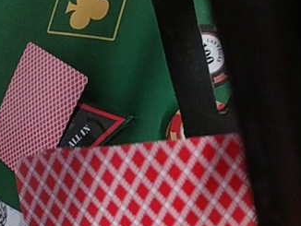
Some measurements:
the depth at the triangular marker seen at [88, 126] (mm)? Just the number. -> 198
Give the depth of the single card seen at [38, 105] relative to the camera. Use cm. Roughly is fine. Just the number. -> 21
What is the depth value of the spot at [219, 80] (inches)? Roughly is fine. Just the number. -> 7
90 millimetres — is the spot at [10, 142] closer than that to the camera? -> no
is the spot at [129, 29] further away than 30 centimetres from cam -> no
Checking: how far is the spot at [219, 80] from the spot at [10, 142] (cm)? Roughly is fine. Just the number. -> 15
